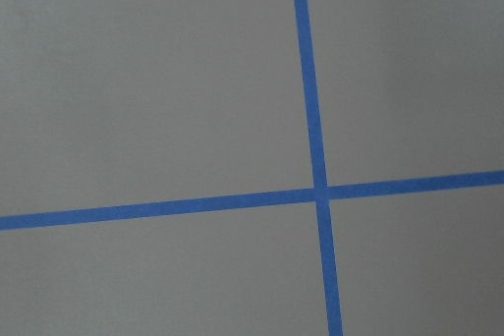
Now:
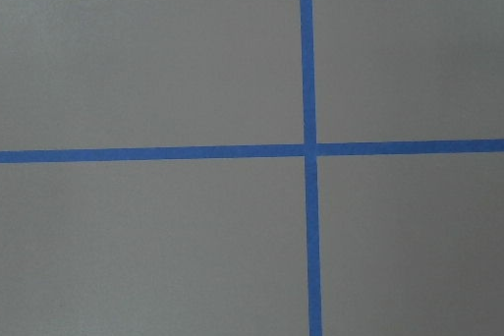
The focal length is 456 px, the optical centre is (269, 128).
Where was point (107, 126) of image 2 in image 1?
[94, 182]
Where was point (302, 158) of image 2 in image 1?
[313, 204]
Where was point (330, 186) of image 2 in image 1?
[346, 232]
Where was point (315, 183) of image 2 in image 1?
[330, 230]
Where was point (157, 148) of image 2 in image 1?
[152, 204]
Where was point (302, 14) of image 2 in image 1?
[301, 46]
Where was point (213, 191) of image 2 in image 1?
[218, 246]
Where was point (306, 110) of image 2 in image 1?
[313, 151]
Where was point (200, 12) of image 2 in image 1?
[190, 50]
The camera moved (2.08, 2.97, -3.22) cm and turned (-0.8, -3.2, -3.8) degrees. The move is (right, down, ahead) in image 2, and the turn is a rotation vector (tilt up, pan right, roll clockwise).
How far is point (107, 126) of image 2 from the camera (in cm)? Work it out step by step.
Match in image 1: (94, 182)
Lens distortion: small
With the camera's turn undone = (94, 182) rotated by (0.8, 3.2, 3.8) degrees = (120, 164)
Parallax in y = 164 - 126 = 38 px
Pixels from centre = 164 - 128 = 36 px
Depth = (focal length × move down - pixels from centre × move ahead) / parallax = (456 × 2.97 - 36 × (-3.22)) / 38 = (1354.32 - (-115.92)) / 38 = 1470.24 / 38 = 38.7 cm
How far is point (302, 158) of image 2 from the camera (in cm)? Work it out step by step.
Match in image 1: (313, 204)
Lens distortion: small
With the camera's turn undone = (313, 204) rotated by (0.8, 3.2, 3.8) degrees = (334, 202)
Parallax in y = 202 - 158 = 44 px
Pixels from centre = 202 - 128 = 74 px
Depth = (focal length × move down - pixels from centre × move ahead) / parallax = (456 × 2.97 - 74 × (-3.22)) / 44 = (1354.32 - (-238.28)) / 44 = 1592.6 / 44 = 36.2 cm
